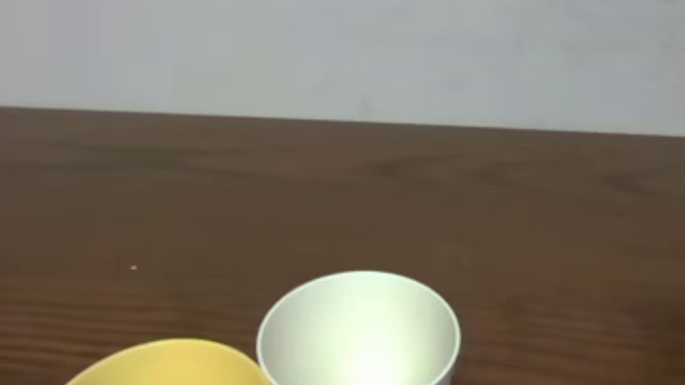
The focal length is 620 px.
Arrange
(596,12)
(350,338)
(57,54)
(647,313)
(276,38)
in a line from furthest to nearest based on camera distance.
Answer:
1. (57,54)
2. (276,38)
3. (596,12)
4. (647,313)
5. (350,338)

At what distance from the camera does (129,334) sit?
359 mm

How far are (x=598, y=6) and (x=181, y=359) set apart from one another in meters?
0.459

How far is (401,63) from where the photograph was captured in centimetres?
57.0

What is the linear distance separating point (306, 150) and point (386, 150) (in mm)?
71

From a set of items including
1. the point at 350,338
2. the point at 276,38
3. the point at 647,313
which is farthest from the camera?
the point at 276,38

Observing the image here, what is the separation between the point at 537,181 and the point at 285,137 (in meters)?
0.234

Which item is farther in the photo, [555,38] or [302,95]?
[302,95]

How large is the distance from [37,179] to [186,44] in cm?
17.6

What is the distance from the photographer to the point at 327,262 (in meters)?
0.413

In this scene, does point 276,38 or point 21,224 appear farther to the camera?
point 276,38

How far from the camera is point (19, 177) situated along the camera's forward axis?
527mm

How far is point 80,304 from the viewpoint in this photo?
385 millimetres

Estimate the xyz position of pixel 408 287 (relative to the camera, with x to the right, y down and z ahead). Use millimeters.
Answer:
(28, 40, 256)

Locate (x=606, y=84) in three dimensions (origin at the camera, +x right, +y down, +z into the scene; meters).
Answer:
(0.245, -0.101, 0.550)

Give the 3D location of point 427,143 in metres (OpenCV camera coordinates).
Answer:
(0.080, -0.045, 0.568)

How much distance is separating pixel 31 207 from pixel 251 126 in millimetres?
203

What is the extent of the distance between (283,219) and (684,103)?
0.386 m

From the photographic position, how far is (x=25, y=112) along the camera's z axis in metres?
0.646

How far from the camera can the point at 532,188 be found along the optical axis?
1.620 feet

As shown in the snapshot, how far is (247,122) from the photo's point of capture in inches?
24.28

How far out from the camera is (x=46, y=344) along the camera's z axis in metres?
0.356

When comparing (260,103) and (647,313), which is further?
(260,103)
